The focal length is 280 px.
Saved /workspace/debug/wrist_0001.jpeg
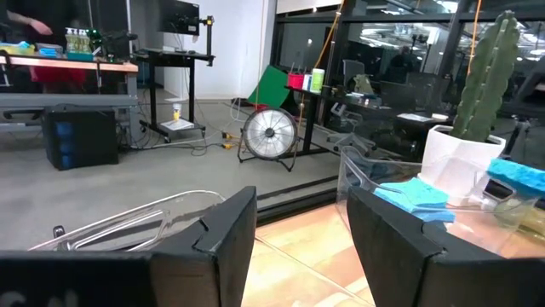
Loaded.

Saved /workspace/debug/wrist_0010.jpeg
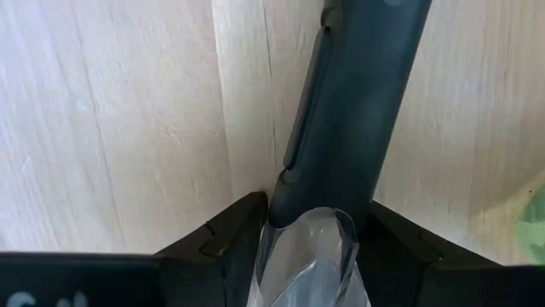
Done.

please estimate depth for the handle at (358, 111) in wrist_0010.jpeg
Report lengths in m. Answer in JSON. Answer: {"estimate_m": 0.07}
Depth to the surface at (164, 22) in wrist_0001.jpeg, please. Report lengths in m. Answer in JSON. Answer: {"estimate_m": 2.41}
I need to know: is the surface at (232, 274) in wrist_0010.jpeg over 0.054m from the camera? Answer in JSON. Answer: {"estimate": true}
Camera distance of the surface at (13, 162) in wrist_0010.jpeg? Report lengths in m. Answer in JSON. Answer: {"estimate_m": 0.09}
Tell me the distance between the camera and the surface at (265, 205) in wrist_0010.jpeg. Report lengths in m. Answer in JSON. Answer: {"estimate_m": 0.10}
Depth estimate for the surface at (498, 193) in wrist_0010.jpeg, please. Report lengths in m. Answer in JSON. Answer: {"estimate_m": 0.10}
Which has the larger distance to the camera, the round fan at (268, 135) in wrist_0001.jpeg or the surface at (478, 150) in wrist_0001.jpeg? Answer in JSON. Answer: {"estimate": "round fan at (268, 135) in wrist_0001.jpeg"}
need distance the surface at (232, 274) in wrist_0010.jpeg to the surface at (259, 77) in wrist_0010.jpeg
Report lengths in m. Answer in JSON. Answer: {"estimate_m": 0.06}
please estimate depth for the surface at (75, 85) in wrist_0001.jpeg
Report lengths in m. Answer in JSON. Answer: {"estimate_m": 2.25}
